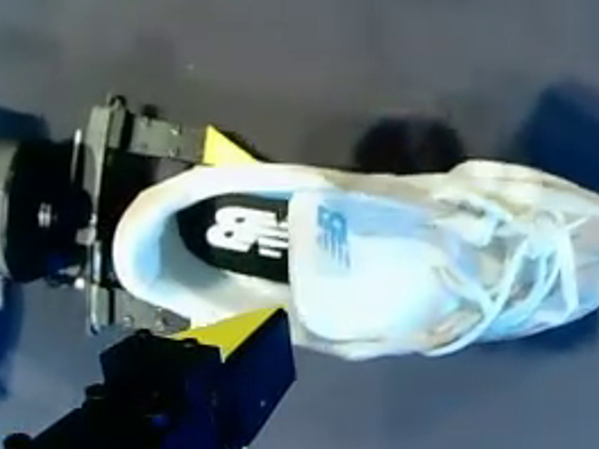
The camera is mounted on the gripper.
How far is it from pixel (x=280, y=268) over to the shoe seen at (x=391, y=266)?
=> 9.3 centimeters
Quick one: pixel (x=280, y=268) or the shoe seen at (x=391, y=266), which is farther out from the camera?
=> Pixel (x=280, y=268)
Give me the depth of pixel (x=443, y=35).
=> 28.0 centimeters
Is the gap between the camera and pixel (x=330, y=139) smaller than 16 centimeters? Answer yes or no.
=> No
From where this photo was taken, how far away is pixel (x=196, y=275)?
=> 26.2 centimeters
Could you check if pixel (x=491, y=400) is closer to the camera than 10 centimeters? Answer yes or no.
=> No
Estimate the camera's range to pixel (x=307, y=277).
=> 18.8 centimeters
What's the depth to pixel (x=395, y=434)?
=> 32.0 centimeters
